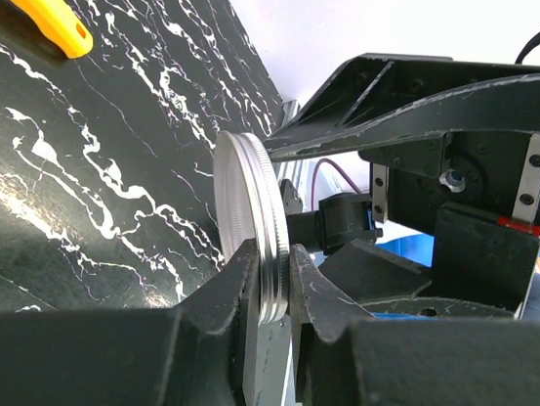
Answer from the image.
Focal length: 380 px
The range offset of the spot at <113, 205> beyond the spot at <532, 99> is 19.4 centimetres.
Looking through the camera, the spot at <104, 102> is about 34.1 centimetres away.
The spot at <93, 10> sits 34.7 centimetres from the camera.
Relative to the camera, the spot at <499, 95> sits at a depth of 14.0 centimetres.
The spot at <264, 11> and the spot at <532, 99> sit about 58.8 centimetres from each other.
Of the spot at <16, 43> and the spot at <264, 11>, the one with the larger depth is the spot at <264, 11>.
